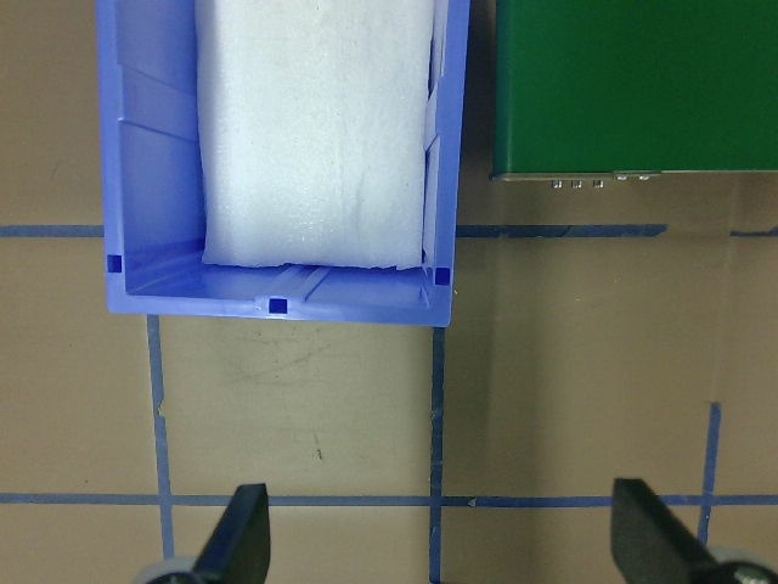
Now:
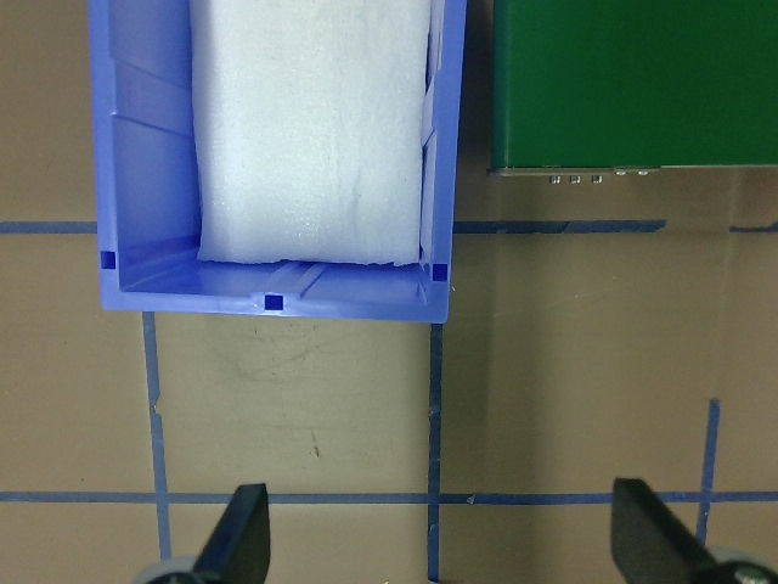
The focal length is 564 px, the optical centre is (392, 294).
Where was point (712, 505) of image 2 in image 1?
[714, 508]
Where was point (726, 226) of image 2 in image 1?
[726, 231]
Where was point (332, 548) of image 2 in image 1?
[334, 550]
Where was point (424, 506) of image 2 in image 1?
[426, 509]
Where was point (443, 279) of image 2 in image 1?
[445, 283]
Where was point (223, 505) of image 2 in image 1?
[224, 506]
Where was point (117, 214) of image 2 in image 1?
[123, 218]
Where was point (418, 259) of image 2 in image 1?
[421, 263]
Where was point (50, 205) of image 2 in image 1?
[56, 208]
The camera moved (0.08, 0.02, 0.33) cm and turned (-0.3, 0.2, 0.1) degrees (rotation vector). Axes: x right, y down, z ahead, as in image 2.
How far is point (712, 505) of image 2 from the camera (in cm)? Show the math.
Match in image 1: (714, 508)
Lens distortion: small
Corrected for the turn = (714, 508) rotated by (0.3, -0.2, -0.1) degrees = (711, 504)
Parallax in x = 711 - 712 = -1 px, too small to triangulate
Estimated depth ≈ 49.8 cm
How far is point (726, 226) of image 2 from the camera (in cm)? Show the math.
Match in image 1: (726, 231)
Lens distortion: small
Corrected for the turn = (726, 231) rotated by (0.3, -0.2, -0.1) degrees = (723, 228)
Parallax in x = 723 - 726 = -3 px, too small to triangulate
Estimated depth ≈ 45.5 cm
